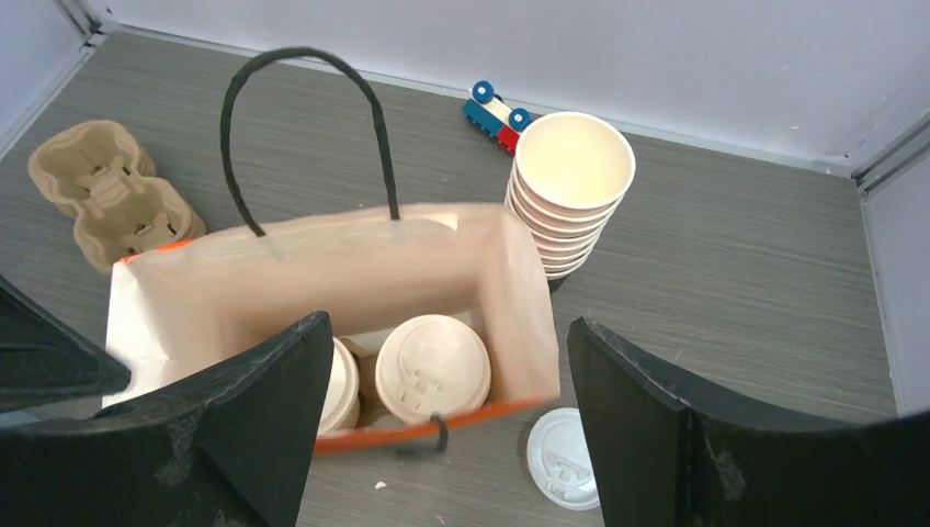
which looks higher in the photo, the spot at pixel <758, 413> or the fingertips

The fingertips are higher in the photo.

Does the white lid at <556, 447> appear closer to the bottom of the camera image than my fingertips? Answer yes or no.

Yes.

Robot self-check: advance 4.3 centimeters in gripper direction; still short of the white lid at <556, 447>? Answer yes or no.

yes

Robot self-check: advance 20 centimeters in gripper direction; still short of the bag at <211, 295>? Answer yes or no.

no

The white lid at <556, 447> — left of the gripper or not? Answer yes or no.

no

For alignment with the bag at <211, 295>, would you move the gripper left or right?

Should be left.

